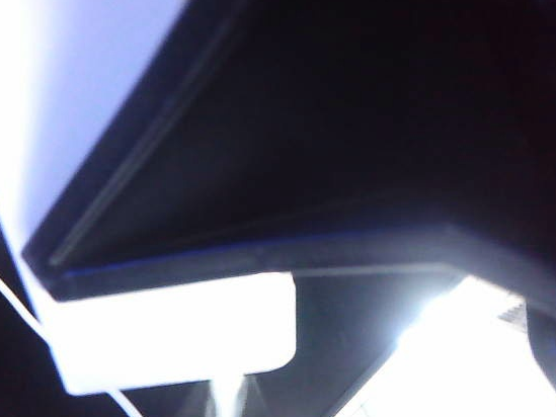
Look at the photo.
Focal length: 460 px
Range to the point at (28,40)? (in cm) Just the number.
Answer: 6.7
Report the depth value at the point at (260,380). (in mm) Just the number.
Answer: 352
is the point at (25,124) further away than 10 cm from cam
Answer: nope
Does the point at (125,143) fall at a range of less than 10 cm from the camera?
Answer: yep
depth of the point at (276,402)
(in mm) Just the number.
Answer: 353
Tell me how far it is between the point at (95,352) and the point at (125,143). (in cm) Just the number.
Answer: 4.3
